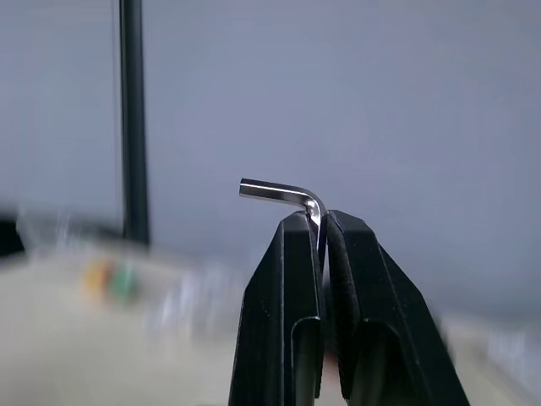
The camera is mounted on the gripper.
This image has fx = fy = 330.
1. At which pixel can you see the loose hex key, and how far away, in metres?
<275, 192>, 0.102 m
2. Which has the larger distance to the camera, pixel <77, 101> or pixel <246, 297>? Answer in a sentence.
Between pixel <77, 101> and pixel <246, 297>, the object deeper in the scene is pixel <77, 101>.
